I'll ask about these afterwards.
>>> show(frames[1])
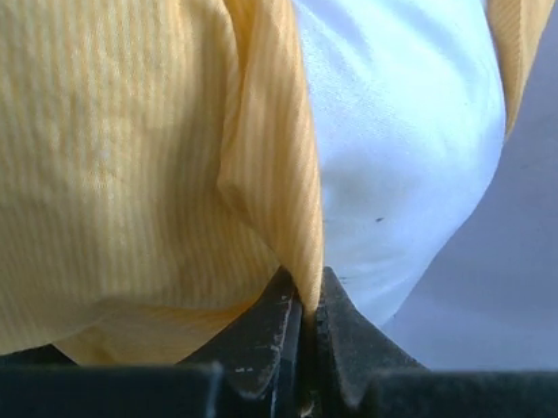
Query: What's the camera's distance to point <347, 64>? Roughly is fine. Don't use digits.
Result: Sixteen centimetres
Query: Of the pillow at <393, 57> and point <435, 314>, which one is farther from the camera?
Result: Point <435, 314>
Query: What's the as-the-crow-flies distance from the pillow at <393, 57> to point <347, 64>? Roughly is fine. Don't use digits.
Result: Two centimetres
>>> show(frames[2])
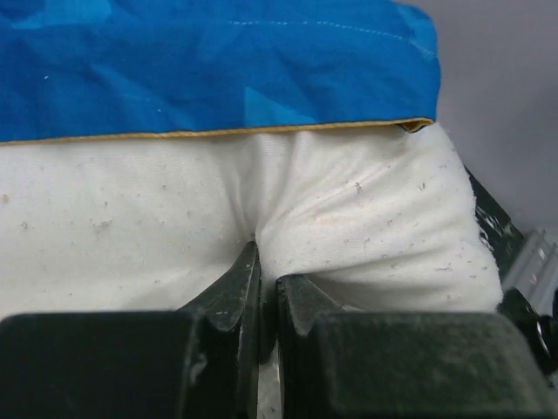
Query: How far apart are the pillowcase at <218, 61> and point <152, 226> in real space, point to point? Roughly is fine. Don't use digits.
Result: Eight centimetres
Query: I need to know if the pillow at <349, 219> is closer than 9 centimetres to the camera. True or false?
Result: False
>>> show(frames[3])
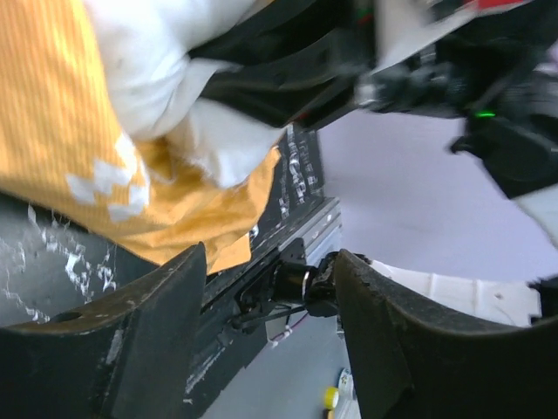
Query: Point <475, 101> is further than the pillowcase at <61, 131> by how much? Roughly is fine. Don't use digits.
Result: Seven centimetres
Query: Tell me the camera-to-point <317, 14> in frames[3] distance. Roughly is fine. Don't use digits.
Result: Nineteen centimetres
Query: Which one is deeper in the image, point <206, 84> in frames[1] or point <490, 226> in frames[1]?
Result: Point <490, 226> in frames[1]
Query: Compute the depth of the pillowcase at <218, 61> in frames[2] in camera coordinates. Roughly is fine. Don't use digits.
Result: Sixteen centimetres
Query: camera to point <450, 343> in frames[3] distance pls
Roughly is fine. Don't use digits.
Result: Five centimetres
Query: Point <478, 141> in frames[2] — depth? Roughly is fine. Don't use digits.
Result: Sixty-three centimetres
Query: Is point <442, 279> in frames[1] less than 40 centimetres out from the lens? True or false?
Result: False
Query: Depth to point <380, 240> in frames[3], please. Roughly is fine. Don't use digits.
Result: Seventy-five centimetres
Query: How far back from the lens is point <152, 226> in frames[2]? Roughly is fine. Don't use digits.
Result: Fifteen centimetres
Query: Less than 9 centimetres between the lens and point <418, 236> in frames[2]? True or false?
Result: False
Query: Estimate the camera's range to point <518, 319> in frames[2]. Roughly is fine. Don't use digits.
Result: Forty-three centimetres
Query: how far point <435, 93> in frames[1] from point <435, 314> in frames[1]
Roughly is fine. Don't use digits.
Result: Sixty centimetres
